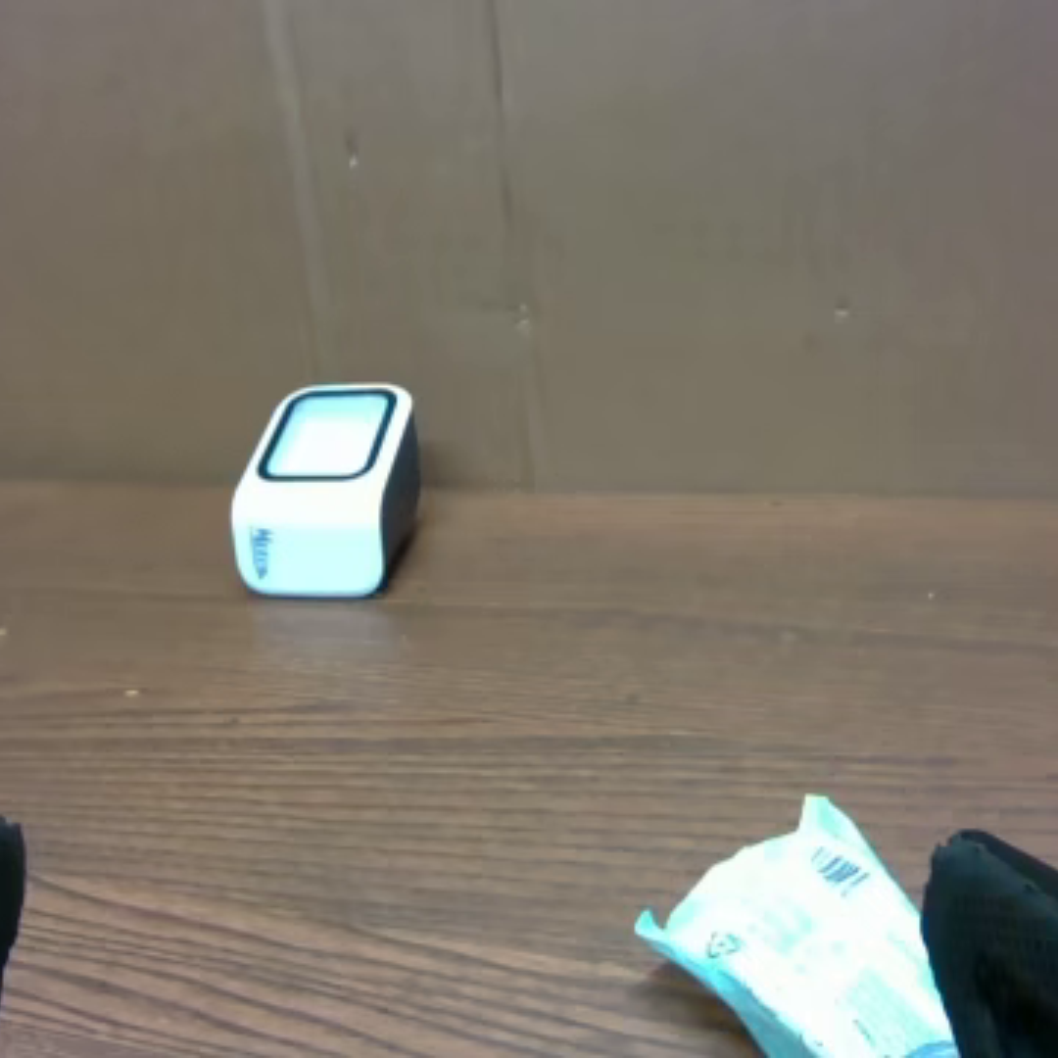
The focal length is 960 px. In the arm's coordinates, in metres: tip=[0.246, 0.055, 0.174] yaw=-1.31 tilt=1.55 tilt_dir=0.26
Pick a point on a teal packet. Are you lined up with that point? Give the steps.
Teal packet: at (806, 927)
Spot straight below the gripper: below the image
Error right in the image: about 0.080 m
Error up in the image: about 0.124 m
Image right, in the arm's axes = (cos(yaw), sin(yaw)) = (cos(-1.31), sin(-1.31)) = (0.258, -0.966)
Image up, in the arm's axes = (-sin(yaw), cos(yaw)) = (0.966, 0.258)
Move = error right * image right + error up * image up = 0.080 * (0.258, -0.966) + 0.124 * (0.966, 0.258) = (0.140, -0.045) m
Goal = tip + move = (0.246, 0.055) + (0.140, -0.045) = (0.386, 0.010) m
Distance to move = sqrt(0.140^2 + (-0.045)^2) = 0.147 m
Lined up (within 0.02 m)? 0.147 >= 0.02, so no
